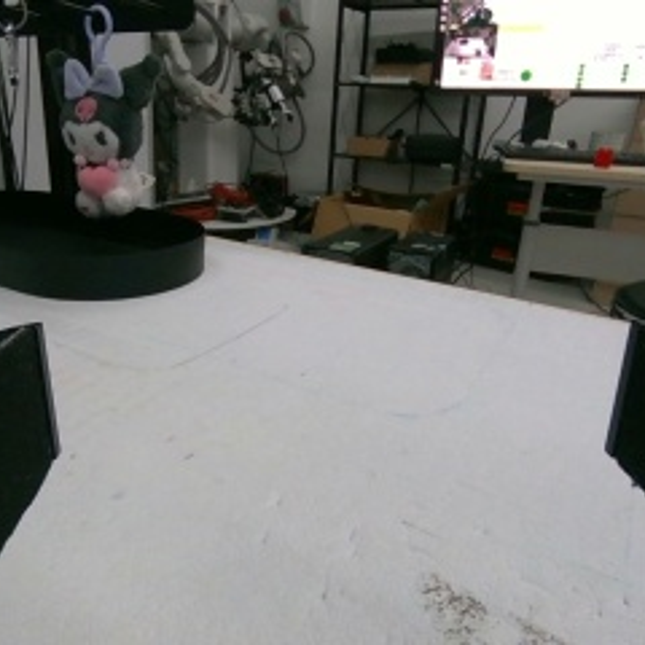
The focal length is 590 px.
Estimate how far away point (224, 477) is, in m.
0.21
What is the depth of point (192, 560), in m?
0.18
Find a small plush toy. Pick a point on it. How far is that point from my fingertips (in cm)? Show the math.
Where the fingertips would meet: pixel (314, 366), depth ≈ 11.2 cm
Small plush toy: pixel (103, 98), depth ≈ 44.3 cm
Forward = object depth − fingertip depth = 44.3 − 11.2 = 33.1 cm
Right of the fingertips ≈ -13.4 cm
Down from the fingertips ≈ -18.0 cm
Distance = √(forward² + right² + down²) = √(33.1² + (-13.4)² + (-18.0)²) = 40.0 cm
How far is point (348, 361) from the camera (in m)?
0.31
